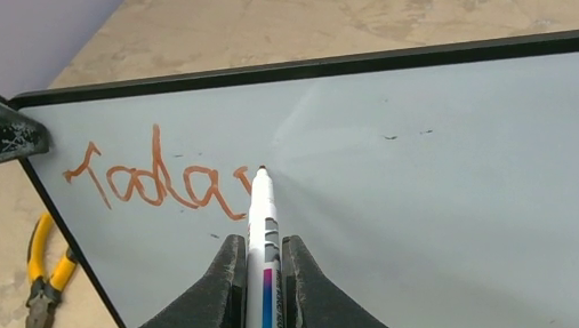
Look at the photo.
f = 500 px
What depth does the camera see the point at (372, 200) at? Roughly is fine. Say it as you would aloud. twenty-one centimetres
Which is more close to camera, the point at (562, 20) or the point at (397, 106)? the point at (397, 106)
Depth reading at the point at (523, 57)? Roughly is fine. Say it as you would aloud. seventeen centimetres
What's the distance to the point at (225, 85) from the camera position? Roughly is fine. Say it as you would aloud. nineteen centimetres
